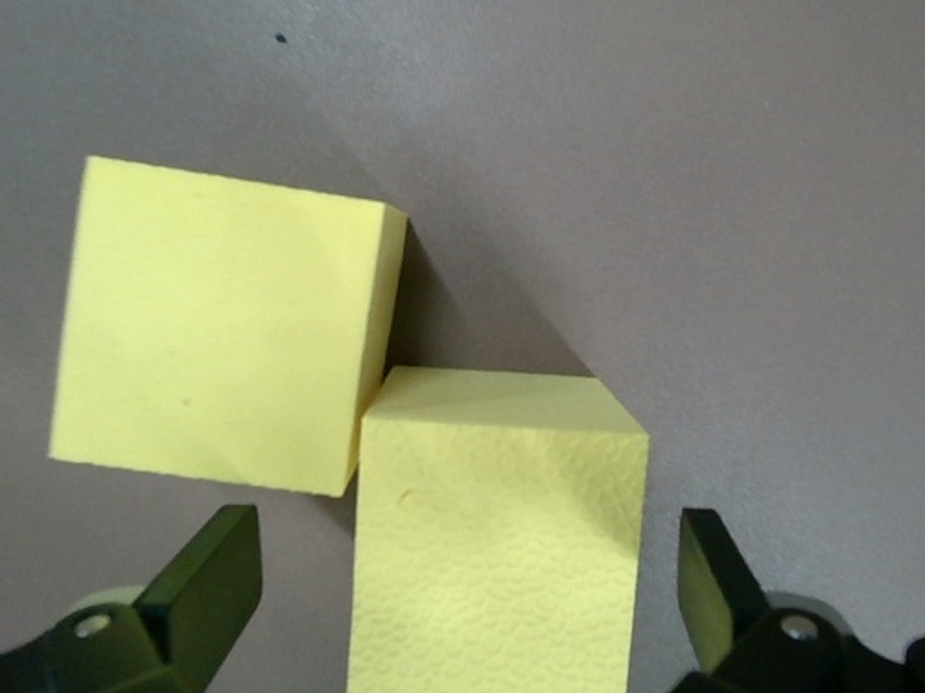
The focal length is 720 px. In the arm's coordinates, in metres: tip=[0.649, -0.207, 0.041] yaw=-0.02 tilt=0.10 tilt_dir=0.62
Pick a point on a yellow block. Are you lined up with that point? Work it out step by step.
Yellow block: pixel (233, 303)
Going straight down, the gripper lands at: (469, 554)
Gap right in the image ≈ -0.047 m
Gap up in the image ≈ 0.060 m
Image right, in the arm's axes = (cos(yaw), sin(yaw)) = (cos(-0.02), sin(-0.02)) = (1.000, -0.020)
Image up, in the arm's axes = (-sin(yaw), cos(yaw)) = (0.020, 1.000)
Move = gap right × image right + gap up × image up = -0.047 × (1.000, -0.020) + 0.060 × (0.020, 1.000) = (-0.046, 0.061) m
Goal = tip + move = (0.649, -0.207) + (-0.046, 0.061) = (0.603, -0.146) m
Length of the move = √((-0.046)² + 0.061²) = 0.076 m
Lined up (within 0.02 m)? 0.076 ≥ 0.02, so no
